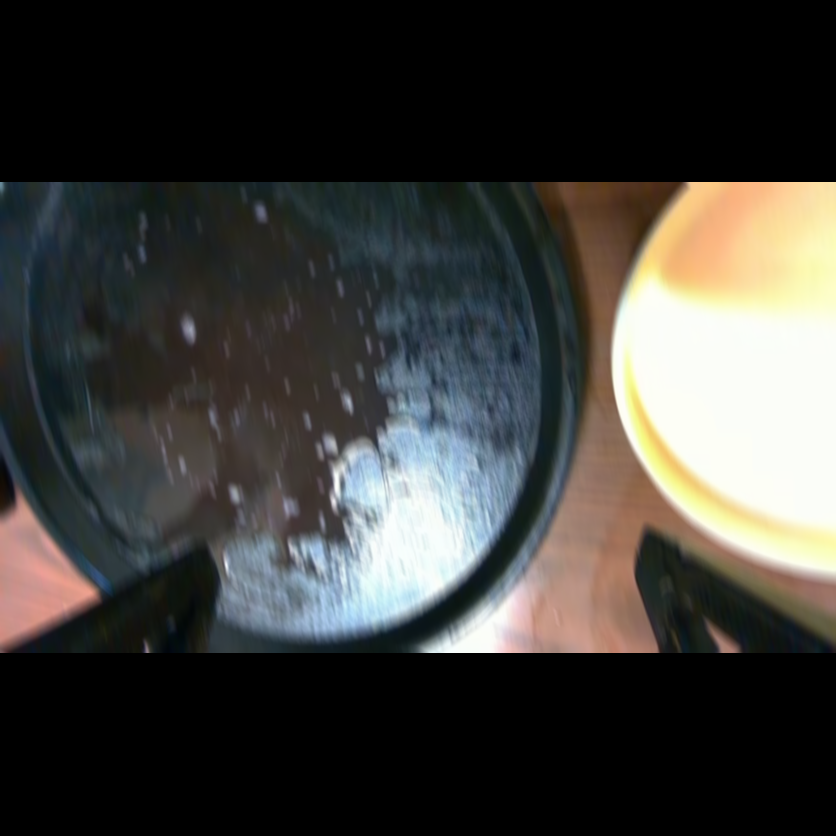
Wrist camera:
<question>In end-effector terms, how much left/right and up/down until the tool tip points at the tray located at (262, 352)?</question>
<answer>left: 0.086 meters / up: 0.005 meters</answer>
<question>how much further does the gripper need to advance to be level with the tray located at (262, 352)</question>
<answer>around 0.157 meters</answer>
